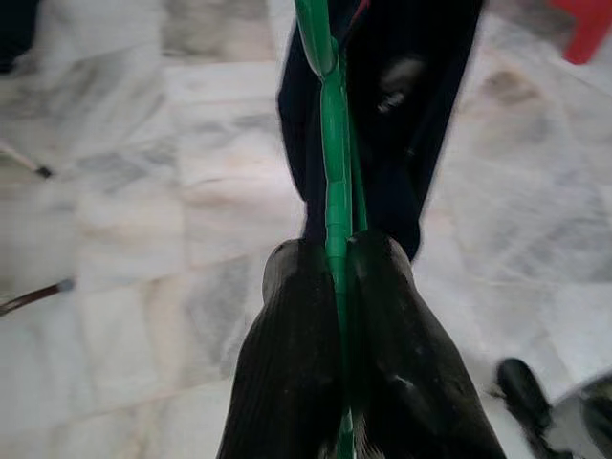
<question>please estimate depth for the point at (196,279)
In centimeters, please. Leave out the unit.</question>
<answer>85.9</answer>
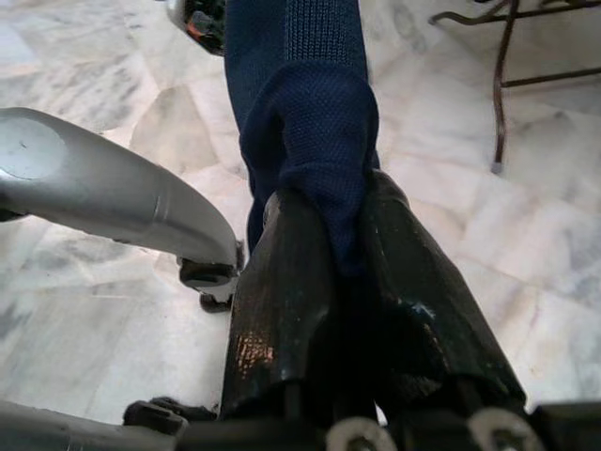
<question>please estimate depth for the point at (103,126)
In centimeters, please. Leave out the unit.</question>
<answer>109.5</answer>
